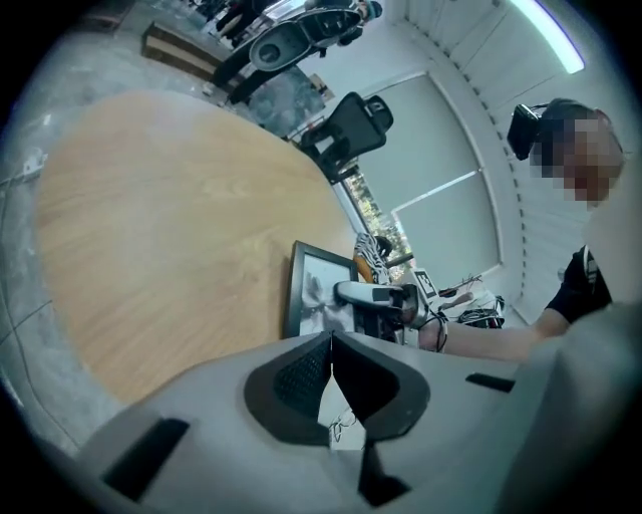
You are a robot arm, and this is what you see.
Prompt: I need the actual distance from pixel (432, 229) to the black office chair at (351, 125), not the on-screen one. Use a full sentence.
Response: Pixel (432, 229) and the black office chair at (351, 125) sit about 6.1 feet from each other.

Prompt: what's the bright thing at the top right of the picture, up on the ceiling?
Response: a long ceiling light

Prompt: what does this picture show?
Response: it's a fisheye view past a gripper of a light wooden table with a framed picture, with a person wearing a head-mounted device off to the right.

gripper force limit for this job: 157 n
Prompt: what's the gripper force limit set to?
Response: 157 n

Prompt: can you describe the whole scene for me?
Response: a gripper's dark jaws are in the foreground, next to a round wooden table with a framed picture at its edge. a person with a device strapped to their head is on the right, reaching toward the table. behind them there are office chairs, a window with pale shades and a bright ceiling light.

